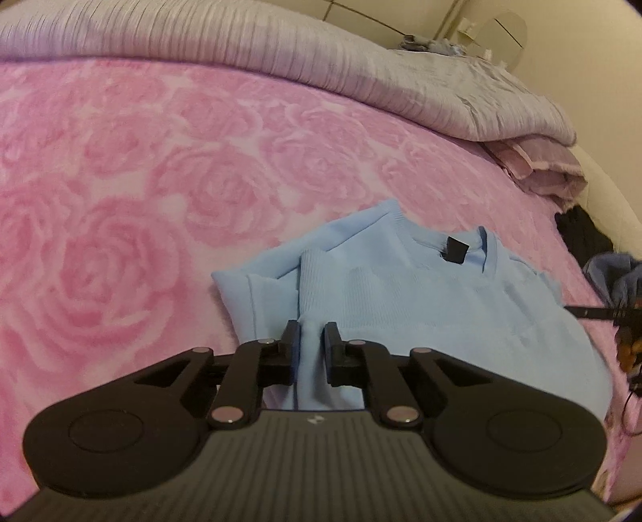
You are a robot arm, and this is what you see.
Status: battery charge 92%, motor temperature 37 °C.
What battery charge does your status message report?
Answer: 92%
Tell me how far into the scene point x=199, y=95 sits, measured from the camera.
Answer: 12.9 inches
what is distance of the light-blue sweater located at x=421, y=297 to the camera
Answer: 8.6 inches
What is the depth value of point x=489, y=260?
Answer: 12.5 inches
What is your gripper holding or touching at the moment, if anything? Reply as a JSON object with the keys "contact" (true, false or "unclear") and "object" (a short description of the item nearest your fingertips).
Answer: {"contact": "unclear", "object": "light blue folded garment"}
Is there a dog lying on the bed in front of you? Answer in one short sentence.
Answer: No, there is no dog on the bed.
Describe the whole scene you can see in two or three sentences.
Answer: A bed is covered with pink fabric in a rose pattern, with a pale striped quilt bunched up along its far side. A partly folded light blue top lies in front of the black gripper, and some dark and denim-like fabric sits at the right, near part of another black gripper. Pale walls and cabinet panels are visible in the background.
